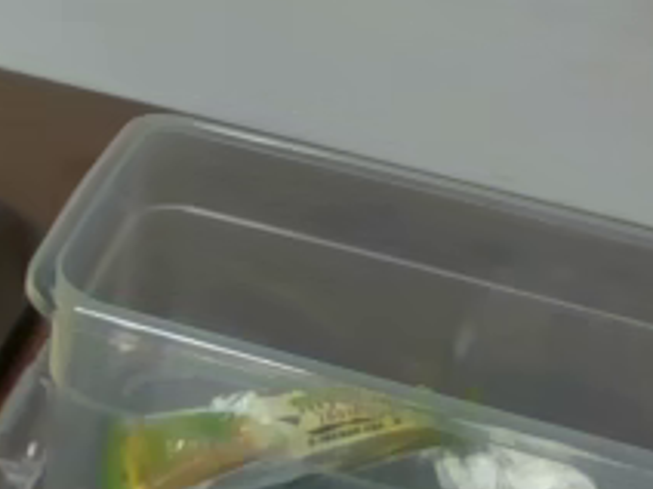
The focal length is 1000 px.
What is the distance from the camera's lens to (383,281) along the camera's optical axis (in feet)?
1.25

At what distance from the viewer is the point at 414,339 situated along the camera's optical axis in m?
0.39

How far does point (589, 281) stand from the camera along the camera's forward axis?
0.38 metres

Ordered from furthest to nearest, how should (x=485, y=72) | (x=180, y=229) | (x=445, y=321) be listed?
(x=485, y=72) → (x=445, y=321) → (x=180, y=229)

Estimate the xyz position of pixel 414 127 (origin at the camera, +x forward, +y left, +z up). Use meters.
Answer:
(0.612, -0.050, 0.070)

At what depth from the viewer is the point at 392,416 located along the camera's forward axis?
0.858 feet

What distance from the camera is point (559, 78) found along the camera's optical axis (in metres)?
0.59

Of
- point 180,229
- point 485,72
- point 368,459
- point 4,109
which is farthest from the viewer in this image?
point 485,72

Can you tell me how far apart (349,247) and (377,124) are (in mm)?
253

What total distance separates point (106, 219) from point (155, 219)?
0.157 feet

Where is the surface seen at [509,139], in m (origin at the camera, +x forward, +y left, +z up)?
(0.612, -0.106, 0.062)

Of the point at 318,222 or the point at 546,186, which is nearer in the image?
the point at 318,222

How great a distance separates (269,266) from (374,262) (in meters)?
0.04

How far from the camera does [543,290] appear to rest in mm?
379

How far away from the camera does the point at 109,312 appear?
0.26 meters

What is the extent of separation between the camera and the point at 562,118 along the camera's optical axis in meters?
0.60

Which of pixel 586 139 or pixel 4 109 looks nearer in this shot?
pixel 4 109

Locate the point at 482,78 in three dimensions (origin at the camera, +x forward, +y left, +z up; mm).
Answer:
(595, -87, 96)

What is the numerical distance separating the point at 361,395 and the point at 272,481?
0.171 ft

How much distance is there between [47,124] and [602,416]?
0.33 meters

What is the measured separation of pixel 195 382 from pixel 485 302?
0.502ft

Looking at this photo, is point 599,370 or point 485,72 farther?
point 485,72

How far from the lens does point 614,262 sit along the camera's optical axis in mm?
371
